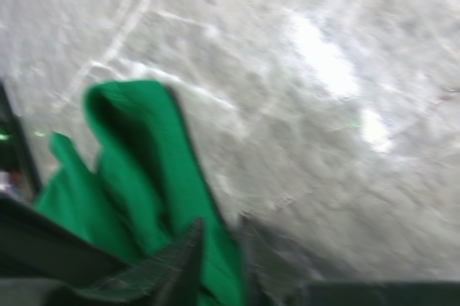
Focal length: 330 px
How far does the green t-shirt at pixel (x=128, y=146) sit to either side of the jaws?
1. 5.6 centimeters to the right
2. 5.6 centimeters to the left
2. 5.6 centimeters to the left
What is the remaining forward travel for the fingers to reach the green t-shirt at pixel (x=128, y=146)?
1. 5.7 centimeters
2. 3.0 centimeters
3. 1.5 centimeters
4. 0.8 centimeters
1. 5.7 centimeters
